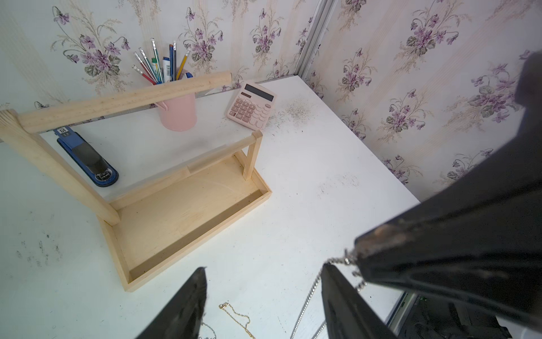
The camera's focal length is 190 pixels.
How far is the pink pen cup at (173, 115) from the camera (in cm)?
46.4
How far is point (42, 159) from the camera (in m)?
0.20
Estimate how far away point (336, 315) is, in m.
0.08
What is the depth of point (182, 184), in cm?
43.0
